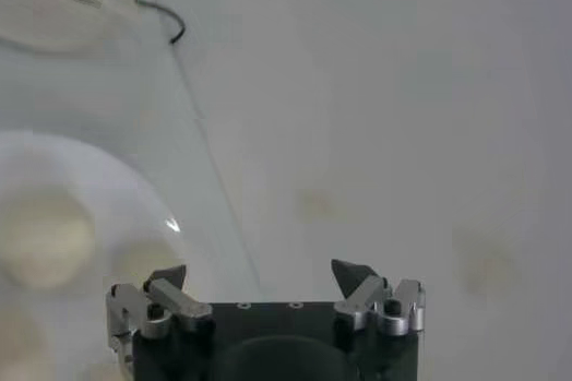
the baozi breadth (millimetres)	83
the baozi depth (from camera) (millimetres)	301
